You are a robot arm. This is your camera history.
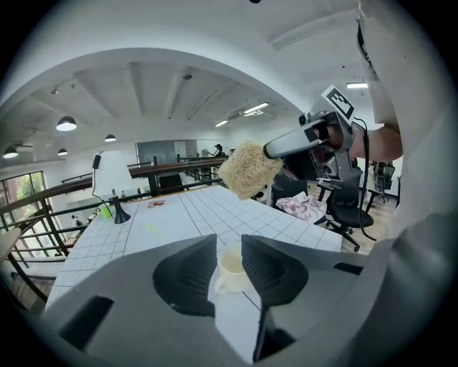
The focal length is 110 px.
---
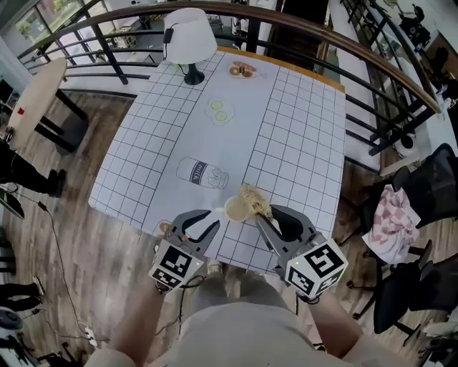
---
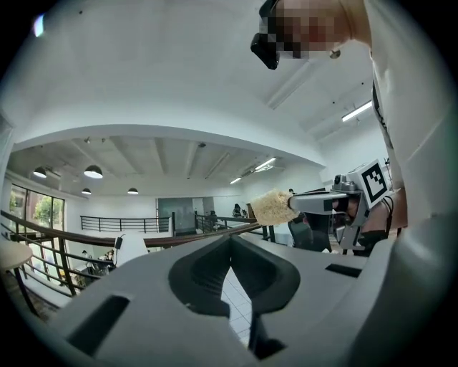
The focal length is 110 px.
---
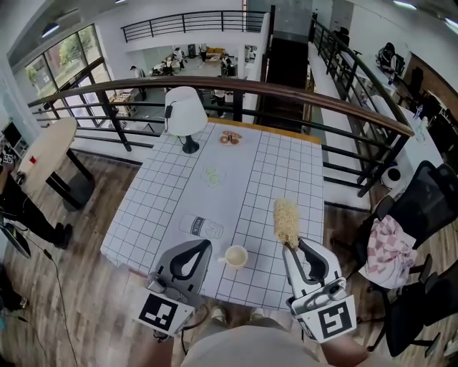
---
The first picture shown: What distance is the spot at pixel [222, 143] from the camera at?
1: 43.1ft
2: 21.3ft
2
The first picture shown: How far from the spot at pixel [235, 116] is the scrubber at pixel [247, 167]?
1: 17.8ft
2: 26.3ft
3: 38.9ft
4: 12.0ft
1
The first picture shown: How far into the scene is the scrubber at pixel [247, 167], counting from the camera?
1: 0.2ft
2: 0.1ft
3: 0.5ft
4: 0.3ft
3
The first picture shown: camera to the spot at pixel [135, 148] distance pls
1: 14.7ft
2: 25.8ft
1
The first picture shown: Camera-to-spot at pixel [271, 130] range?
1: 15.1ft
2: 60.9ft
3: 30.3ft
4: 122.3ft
1
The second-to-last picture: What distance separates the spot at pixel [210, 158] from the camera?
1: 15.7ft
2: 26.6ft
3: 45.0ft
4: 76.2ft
1
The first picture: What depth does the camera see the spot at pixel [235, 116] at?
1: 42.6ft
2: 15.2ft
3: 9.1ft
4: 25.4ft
2
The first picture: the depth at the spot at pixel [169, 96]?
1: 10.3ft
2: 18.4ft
1
